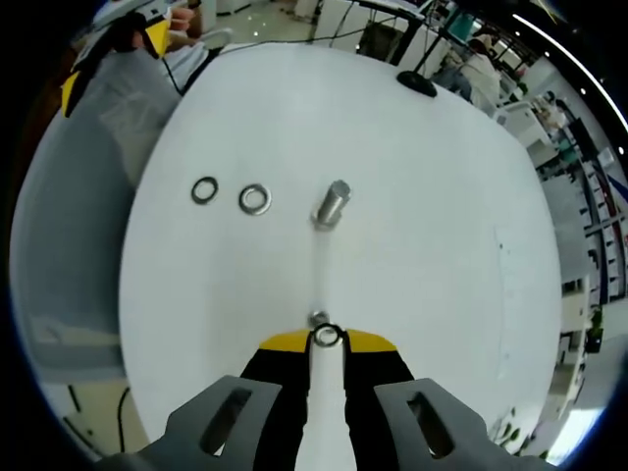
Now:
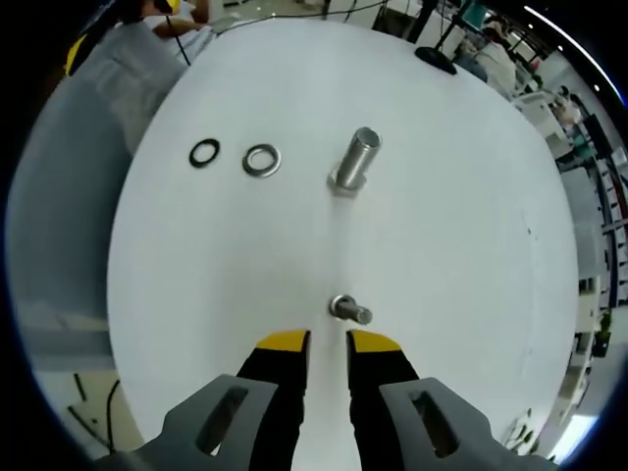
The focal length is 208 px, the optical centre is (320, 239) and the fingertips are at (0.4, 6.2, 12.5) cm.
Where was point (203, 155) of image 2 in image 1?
[203, 192]
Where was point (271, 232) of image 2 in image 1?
[264, 262]
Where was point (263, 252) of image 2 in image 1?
[257, 278]
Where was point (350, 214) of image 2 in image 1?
[330, 245]
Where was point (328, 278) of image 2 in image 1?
[310, 299]
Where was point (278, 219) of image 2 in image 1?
[269, 251]
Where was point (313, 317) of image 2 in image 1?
[298, 329]
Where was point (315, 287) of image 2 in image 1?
[298, 307]
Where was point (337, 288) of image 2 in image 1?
[316, 307]
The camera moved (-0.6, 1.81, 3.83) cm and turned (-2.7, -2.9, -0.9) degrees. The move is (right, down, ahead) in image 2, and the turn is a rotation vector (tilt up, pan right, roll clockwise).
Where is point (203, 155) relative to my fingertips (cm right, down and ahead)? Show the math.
Match in image 1: (203, 192)
Lens distortion: too large to triangulate
Depth by eye ≈ 17.1 cm
Right of the camera ≈ -11.7 cm
Down from the camera ≈ -8.4 cm
Offset = (right, down, depth) - fingertips = (-11.7, -8.4, 17.1) - (0.4, 6.2, 12.5) = (-12.1, -14.6, 4.6) cm
Would closing now pinch that exact spot? no
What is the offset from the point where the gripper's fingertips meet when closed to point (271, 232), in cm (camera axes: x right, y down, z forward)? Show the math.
Match in image 1: (264, 262)
Lens distortion: small
With the camera's turn undone = (264, 262) rotated by (2.7, 2.9, 0.9) degrees = (275, 251)
Disparity in y = 251 - 232 = 19 px
Pixels from centre = 251 - 239 = 12 px
Depth = (focal length * move down - pixels from centre * move ahead) / disparity = (208 * 1.81 - 12 * 3.83) / 19 = (376.48 - 45.96) / 19 = 330.52 / 19 = 17.4 cm
Right of the camera ≈ -4.2 cm
Down from the camera ≈ -0.7 cm
Offset = (right, down, depth) - fingertips = (-4.2, -0.7, 17.4) - (0.4, 6.2, 12.5) = (-4.6, -6.9, 4.9) cm
Would closing now pinch that exact spot? no
